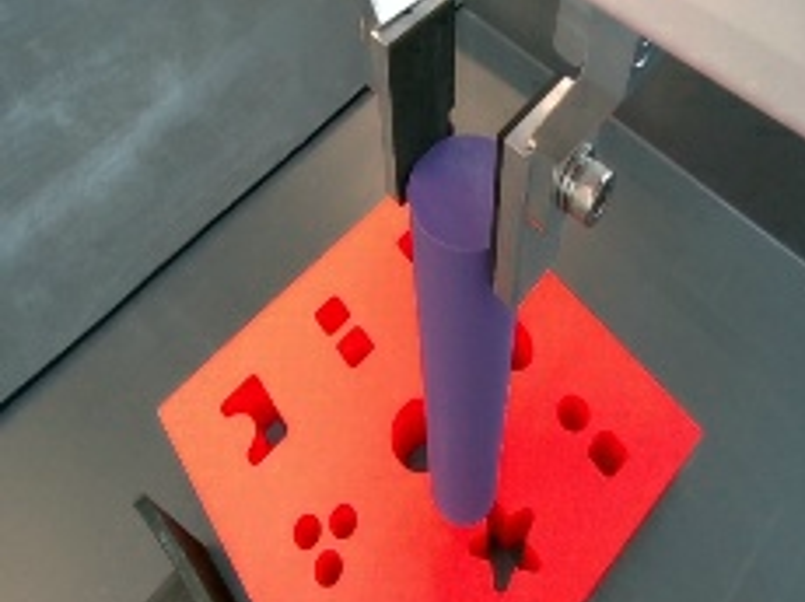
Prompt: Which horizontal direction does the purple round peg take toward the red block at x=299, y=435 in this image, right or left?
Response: left

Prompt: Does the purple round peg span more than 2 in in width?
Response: no

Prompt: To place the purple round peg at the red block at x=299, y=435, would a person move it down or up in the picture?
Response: down

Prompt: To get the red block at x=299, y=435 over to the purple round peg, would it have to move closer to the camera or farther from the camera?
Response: closer

